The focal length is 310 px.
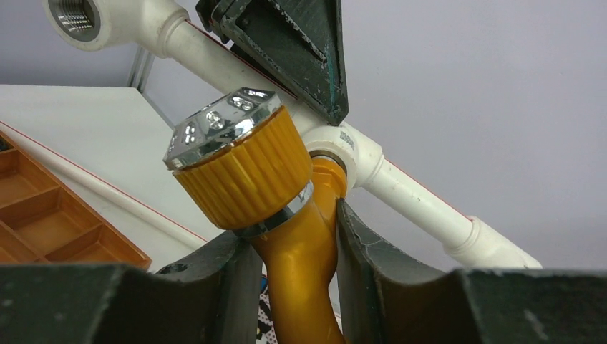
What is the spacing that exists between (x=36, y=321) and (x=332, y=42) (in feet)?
0.544

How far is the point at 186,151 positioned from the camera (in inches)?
3.13

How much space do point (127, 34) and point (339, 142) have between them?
128mm

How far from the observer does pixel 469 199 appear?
0.480 m

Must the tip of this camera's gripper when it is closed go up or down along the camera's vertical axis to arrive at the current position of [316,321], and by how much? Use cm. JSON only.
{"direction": "down", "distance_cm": 2.9}

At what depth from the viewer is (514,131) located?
1.422 ft

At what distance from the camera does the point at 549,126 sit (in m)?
0.413

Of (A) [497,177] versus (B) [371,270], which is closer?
(B) [371,270]

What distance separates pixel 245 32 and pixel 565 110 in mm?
450

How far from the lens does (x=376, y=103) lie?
20.43 inches

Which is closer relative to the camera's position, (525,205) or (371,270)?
(371,270)

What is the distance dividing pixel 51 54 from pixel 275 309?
2.571 ft

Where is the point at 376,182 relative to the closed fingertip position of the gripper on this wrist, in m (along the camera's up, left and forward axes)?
(0.011, -0.047, 0.041)

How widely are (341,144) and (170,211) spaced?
1.606 ft

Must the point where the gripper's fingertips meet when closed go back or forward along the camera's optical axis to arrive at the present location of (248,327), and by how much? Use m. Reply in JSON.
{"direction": "back", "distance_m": 0.054}

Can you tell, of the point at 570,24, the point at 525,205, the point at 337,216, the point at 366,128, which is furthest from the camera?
the point at 366,128

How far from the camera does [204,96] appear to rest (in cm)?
70.7

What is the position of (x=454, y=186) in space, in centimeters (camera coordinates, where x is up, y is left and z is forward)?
(-2.1, -24.0, 48.7)

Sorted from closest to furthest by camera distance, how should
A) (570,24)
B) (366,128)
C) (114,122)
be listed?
1. (570,24)
2. (366,128)
3. (114,122)

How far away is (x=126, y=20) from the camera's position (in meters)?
0.160

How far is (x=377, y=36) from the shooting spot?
0.496 m

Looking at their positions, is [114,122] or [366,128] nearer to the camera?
[366,128]

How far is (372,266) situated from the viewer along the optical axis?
7.3 centimetres

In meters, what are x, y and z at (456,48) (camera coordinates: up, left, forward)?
(0.182, -0.225, 0.447)

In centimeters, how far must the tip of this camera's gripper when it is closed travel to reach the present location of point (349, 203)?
44.5

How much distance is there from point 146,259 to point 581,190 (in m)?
0.601

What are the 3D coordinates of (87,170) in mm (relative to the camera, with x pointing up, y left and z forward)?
(5, 375, 536)
